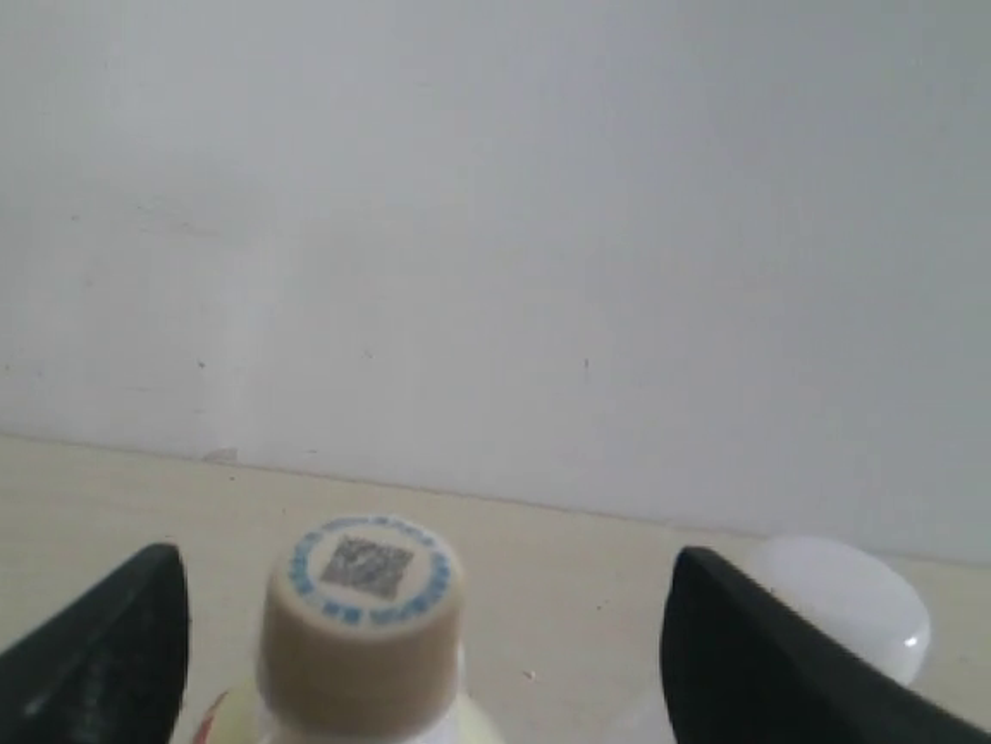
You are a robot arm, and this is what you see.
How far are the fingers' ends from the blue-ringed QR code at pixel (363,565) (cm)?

The blue-ringed QR code at pixel (363,565) is located 1.3 cm from the end effector's fingertips.

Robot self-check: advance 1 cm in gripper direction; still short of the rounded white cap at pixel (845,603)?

yep

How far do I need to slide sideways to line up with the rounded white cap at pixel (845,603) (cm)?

The horizontal offset in the image from the tool tip to the rounded white cap at pixel (845,603) is 7.2 cm right.

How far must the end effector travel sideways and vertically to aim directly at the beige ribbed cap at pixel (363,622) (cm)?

Pointing the fingers straight at the beige ribbed cap at pixel (363,622) calls for a shift of 1.0 cm left and 0.0 cm down.

